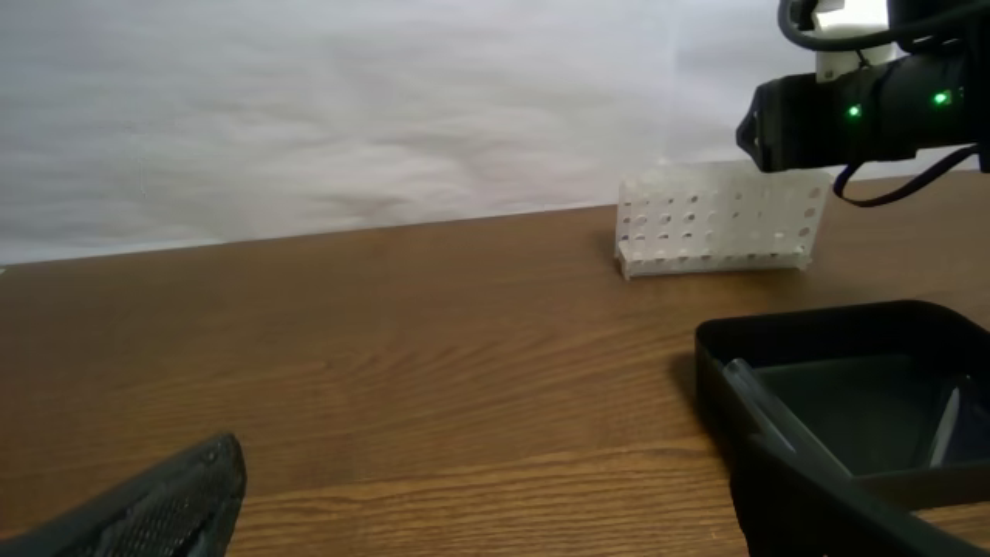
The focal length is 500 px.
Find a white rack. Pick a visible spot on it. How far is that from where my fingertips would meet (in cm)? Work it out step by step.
Where the fingertips would meet: pixel (484, 465), depth ≈ 9.6 cm
White rack: pixel (713, 215), depth ≈ 46.2 cm
Forward = object depth - fingertip depth = 46.2 - 9.6 = 36.6 cm
Right of the fingertips ≈ 21.3 cm
Down from the fingertips ≈ -9.5 cm
Total distance = √(forward² + right² + down²) = √(36.6² + 21.3² + (-9.5)²) = 43.4 cm
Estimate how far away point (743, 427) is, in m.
0.284
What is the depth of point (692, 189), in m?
0.449
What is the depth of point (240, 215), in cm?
61.2
